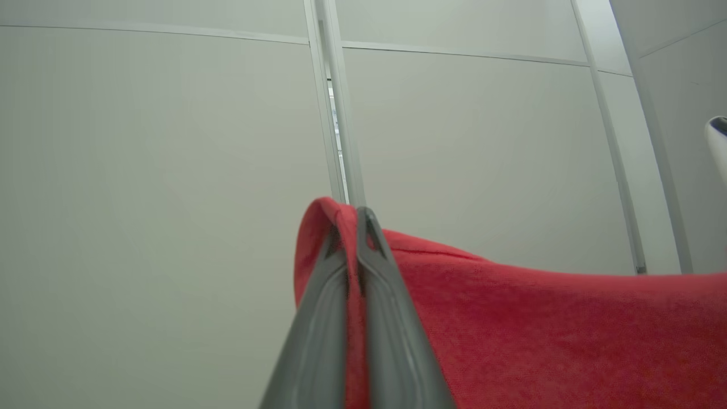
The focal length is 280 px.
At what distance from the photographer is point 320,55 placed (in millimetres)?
634

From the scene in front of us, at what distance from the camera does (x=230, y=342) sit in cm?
50.8

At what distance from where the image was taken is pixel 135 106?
1.628 feet

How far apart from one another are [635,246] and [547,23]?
80.9 cm

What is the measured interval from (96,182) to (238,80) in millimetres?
312

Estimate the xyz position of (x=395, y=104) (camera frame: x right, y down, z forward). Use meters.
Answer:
(0.082, -0.223, 0.688)

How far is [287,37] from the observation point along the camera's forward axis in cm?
61.3

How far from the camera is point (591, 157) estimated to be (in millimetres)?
909

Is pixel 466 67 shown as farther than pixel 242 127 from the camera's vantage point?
Yes

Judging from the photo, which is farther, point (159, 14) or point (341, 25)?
point (341, 25)

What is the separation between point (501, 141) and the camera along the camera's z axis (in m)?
0.79

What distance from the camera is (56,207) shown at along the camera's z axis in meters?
0.44

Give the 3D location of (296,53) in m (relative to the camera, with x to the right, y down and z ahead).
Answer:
(-0.147, -0.314, 0.616)

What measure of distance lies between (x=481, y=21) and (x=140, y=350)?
44.23 inches

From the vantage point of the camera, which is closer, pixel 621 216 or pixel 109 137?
pixel 109 137

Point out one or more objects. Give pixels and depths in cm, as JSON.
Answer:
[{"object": "pale panelled wall", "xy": [170, 142], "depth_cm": 51.1}]

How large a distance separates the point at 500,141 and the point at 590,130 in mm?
410

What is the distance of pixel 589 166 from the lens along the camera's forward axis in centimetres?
90.3
